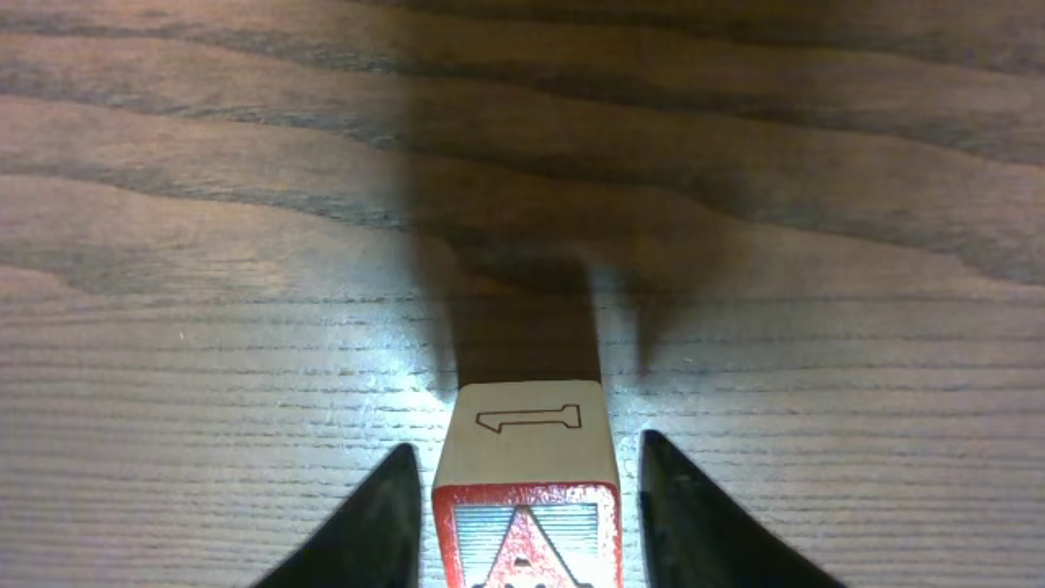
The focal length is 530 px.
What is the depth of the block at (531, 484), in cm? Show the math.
Real size ≈ 2.8 cm
Edges: (435, 484), (618, 484)
Size in pixels = 618 - 435 = 183 px
Depth = focal length · real size / size in pixels = 530 · 2.8 / 183 = 8.1 cm
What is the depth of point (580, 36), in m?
0.086
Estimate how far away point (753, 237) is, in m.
0.096
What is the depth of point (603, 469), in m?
0.083
